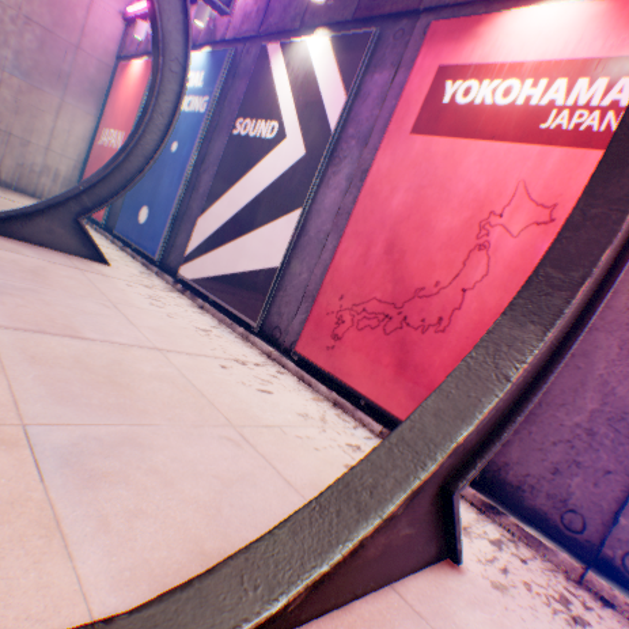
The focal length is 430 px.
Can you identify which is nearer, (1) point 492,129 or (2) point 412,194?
(1) point 492,129

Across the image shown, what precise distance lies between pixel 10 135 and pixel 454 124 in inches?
504

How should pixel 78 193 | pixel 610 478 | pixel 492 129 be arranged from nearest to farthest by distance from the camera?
1. pixel 610 478
2. pixel 492 129
3. pixel 78 193

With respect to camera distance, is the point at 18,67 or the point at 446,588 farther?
the point at 18,67

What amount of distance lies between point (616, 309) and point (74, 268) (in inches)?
264

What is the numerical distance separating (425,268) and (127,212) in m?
8.17

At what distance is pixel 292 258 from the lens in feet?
20.8

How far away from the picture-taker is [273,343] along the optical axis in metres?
6.25

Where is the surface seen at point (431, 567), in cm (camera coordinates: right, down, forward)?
(72, 158, 273)

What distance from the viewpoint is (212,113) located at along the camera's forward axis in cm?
861

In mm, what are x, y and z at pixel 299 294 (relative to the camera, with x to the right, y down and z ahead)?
(-229, -279, 6111)

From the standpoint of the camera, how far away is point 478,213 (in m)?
4.46

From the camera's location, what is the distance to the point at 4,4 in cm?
1103

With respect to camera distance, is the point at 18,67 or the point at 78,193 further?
the point at 18,67

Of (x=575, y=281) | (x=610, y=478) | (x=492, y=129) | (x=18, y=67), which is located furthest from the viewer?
(x=18, y=67)

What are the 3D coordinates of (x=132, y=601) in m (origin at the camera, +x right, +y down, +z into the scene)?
(-0.71, 1.11, 1.62)

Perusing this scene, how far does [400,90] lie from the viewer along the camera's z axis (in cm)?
561

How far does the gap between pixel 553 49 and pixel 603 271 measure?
272 centimetres

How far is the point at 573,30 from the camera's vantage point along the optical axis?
4.21 meters

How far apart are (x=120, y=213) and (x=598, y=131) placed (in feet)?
32.3

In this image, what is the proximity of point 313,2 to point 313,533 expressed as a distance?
295 inches

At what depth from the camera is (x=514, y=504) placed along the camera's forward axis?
12.7 ft

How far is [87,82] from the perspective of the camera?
12.8m
